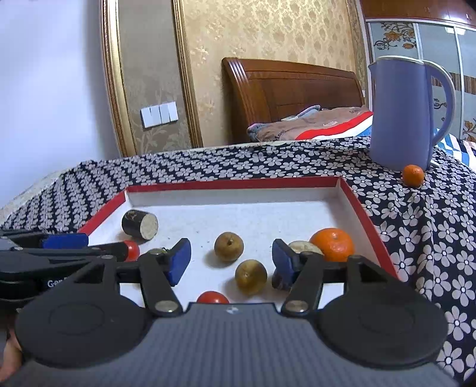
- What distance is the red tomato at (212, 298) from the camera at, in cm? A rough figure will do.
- 14 cm
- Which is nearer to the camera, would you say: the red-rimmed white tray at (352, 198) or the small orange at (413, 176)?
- the red-rimmed white tray
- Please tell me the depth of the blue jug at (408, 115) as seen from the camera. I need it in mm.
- 311 mm
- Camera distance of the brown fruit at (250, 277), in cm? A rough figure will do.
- 16 cm
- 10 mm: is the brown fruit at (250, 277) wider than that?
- yes
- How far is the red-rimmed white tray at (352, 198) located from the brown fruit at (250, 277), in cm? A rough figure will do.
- 15 cm
